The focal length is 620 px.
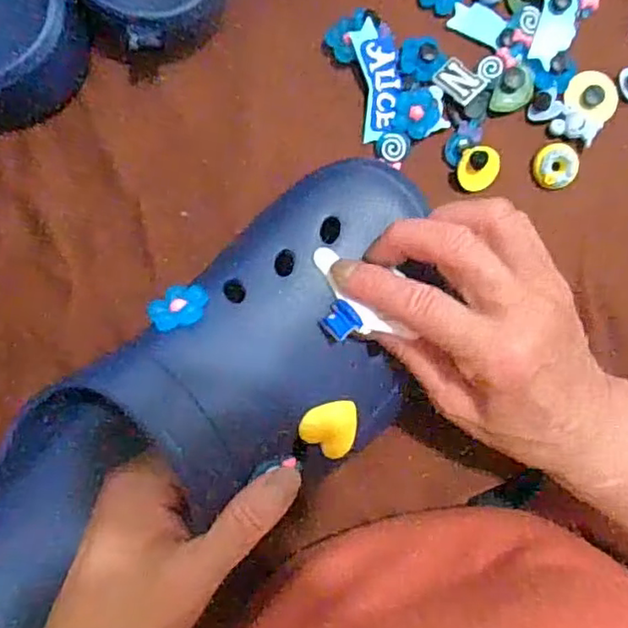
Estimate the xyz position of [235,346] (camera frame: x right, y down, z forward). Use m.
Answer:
(-0.033, 0.014, 0.267)

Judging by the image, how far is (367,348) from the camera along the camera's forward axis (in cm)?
28.7

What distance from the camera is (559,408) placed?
24.9cm

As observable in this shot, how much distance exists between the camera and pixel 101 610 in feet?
0.793

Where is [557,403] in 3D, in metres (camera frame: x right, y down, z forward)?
(0.099, 0.037, 0.248)

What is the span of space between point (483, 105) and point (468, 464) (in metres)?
0.198

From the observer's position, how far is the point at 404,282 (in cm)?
24.9

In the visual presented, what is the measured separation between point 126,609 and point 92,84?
0.854 feet

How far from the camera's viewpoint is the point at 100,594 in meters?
0.243

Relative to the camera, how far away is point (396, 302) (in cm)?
24.9

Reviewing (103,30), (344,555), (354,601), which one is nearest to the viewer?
(354,601)

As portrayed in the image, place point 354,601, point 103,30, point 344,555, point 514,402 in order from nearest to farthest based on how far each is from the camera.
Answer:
point 514,402 → point 354,601 → point 344,555 → point 103,30

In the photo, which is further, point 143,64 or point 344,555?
point 143,64

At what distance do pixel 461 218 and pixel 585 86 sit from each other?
0.153m

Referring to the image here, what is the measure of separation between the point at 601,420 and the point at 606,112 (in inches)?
7.07

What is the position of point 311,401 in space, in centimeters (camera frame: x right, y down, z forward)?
(-0.1, 3.9, 27.9)

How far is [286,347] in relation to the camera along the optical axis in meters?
0.275

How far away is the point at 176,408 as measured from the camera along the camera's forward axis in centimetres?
25.3

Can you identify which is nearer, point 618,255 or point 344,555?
point 344,555

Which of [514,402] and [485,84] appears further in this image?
[485,84]

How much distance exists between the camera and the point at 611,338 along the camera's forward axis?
13.14 inches

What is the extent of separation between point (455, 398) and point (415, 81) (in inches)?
7.14

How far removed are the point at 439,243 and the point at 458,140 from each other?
12.2 centimetres
